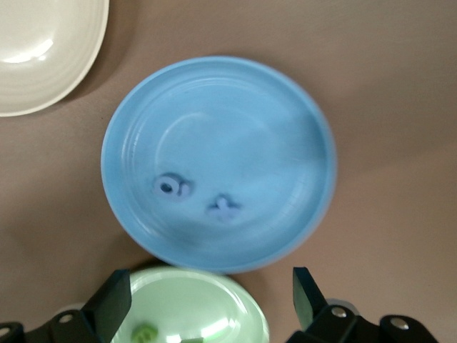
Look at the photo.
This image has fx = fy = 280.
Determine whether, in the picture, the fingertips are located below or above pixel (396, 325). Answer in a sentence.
The fingertips appear above pixel (396, 325) in the picture.

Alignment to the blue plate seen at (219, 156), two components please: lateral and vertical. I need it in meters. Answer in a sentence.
Lining the jaws up with the blue plate seen at (219, 156) requires a translation of 0.002 metres right and 0.063 metres up.

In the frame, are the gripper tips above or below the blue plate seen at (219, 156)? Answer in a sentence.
The gripper tips appear below the blue plate seen at (219, 156) in the frame.

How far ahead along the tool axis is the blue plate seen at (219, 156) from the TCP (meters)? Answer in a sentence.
Along the tool axis, the blue plate seen at (219, 156) sits beyond the tool tip by 0.097 metres.

